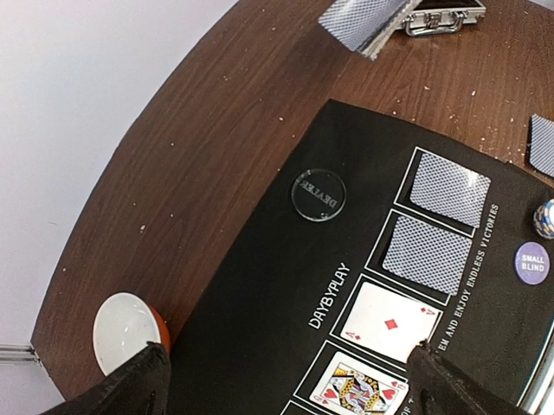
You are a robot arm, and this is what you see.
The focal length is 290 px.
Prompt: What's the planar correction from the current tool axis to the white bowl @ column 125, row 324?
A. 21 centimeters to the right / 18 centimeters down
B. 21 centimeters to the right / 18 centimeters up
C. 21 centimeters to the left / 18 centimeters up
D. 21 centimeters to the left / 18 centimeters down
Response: D

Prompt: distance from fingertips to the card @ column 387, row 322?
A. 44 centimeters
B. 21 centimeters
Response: B

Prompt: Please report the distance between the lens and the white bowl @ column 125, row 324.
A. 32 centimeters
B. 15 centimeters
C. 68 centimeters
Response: A

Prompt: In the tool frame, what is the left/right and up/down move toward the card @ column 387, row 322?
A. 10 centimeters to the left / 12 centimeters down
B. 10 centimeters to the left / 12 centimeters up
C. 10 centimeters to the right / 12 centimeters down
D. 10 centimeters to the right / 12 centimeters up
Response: C

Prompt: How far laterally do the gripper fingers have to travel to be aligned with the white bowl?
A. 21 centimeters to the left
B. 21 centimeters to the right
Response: A

